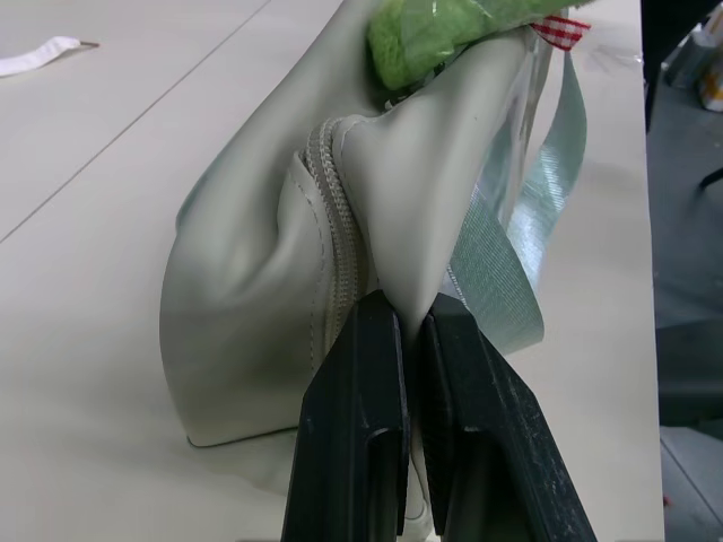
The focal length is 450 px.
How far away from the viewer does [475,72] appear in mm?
104

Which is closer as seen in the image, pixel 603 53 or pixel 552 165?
pixel 552 165

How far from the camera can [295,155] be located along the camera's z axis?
9.9 centimetres

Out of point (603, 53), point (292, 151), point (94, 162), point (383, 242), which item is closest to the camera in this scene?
point (383, 242)

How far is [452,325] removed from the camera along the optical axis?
2.95 inches

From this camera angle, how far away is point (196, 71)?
38.5 centimetres

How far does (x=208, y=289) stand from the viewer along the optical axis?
0.308ft

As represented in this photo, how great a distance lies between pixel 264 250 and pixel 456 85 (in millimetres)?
58

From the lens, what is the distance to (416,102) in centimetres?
10.1

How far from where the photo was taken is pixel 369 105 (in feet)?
0.42

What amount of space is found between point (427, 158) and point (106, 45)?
0.45 m

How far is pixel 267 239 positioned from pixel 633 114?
0.40 m

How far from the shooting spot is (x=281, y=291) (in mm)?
96

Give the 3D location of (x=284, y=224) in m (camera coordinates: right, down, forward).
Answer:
(-0.017, -0.011, 0.095)

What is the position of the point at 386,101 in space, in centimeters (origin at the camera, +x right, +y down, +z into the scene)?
(0.7, -5.2, 13.2)

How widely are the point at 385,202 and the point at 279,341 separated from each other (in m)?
0.04

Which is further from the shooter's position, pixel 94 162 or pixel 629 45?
pixel 629 45

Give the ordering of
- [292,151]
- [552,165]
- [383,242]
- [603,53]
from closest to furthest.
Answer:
[383,242]
[292,151]
[552,165]
[603,53]

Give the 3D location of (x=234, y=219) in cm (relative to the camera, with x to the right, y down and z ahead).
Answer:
(-2.8, -1.2, 9.7)

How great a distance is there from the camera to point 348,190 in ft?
0.31

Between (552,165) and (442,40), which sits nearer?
(442,40)
